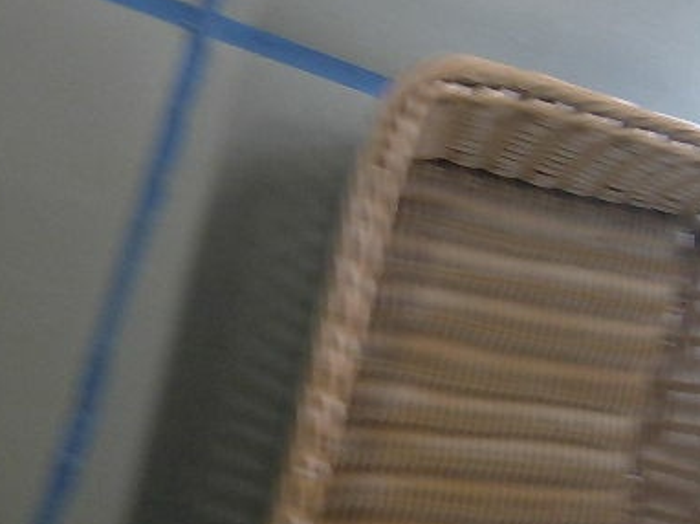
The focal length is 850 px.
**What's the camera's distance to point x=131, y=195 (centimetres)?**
roughly 33.8cm

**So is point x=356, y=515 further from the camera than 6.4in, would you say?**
yes

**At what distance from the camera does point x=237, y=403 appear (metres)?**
roughly 0.360m

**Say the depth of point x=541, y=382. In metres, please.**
roughly 0.422m

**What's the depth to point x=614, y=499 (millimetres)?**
roughly 433mm

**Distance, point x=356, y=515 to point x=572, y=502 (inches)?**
roughly 4.8in

